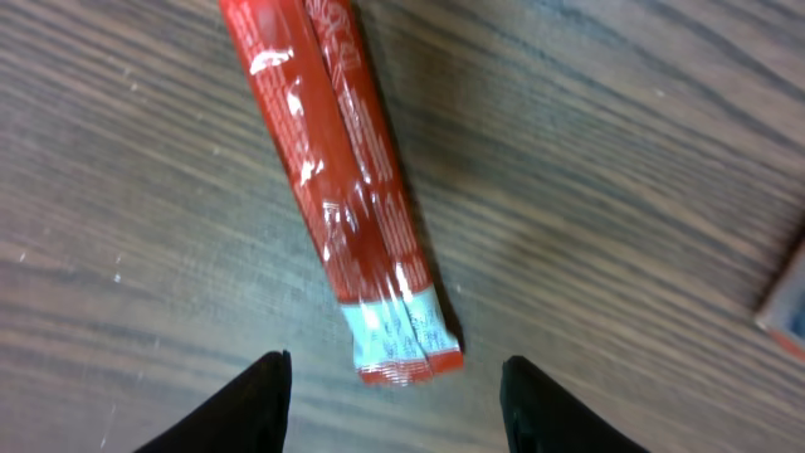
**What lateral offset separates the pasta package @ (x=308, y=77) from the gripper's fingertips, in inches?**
Left: 0.8 in

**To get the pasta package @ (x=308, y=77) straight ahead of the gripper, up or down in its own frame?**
Up

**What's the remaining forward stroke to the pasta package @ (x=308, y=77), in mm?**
~27 mm

